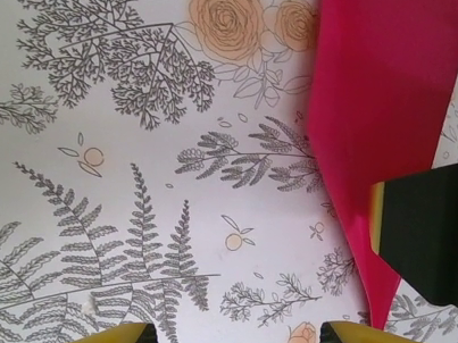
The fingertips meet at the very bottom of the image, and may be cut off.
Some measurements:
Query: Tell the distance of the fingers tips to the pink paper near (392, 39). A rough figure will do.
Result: 21 cm.
